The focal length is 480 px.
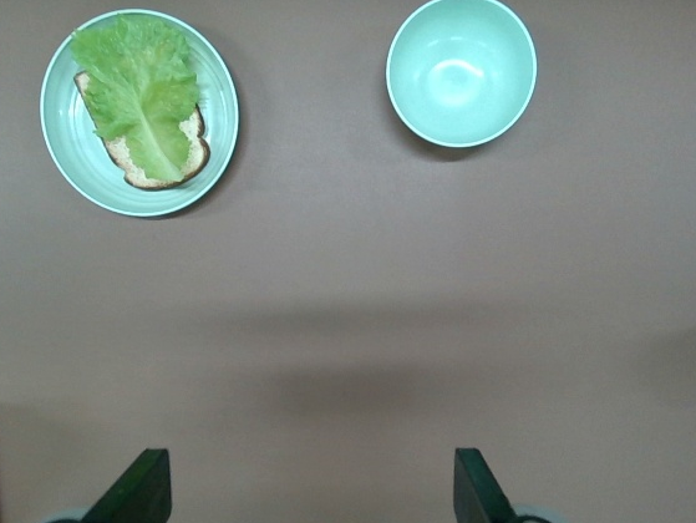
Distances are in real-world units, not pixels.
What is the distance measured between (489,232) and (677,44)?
0.841 ft

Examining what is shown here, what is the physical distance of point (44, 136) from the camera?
47.8 centimetres

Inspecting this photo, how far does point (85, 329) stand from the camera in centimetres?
52.5

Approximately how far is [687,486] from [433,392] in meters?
0.302

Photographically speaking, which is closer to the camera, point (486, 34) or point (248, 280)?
point (486, 34)

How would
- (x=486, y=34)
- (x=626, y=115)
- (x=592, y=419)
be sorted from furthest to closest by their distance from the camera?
(x=592, y=419), (x=626, y=115), (x=486, y=34)

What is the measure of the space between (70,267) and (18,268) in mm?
59

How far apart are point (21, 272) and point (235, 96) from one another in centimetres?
30.3

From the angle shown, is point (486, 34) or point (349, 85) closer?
point (486, 34)

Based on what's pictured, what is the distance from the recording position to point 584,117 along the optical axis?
490mm

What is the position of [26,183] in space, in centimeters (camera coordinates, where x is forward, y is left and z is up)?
(51.1, 34.3, 8.3)

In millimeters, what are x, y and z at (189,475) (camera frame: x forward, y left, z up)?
(539, 181, -244)

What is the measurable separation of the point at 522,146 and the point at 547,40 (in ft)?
0.344

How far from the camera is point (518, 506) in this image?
532 millimetres

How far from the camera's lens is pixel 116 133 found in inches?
18.73

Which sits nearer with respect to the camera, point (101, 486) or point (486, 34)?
point (486, 34)

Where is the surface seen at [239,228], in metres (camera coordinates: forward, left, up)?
(0.510, 0.114, 0.035)

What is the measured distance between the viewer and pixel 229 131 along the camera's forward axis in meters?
0.487

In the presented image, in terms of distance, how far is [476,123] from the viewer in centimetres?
47.1

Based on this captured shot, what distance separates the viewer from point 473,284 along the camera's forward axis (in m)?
0.510

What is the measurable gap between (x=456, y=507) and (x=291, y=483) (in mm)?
441

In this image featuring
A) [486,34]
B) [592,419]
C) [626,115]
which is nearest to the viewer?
[486,34]

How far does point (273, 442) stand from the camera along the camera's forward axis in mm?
532
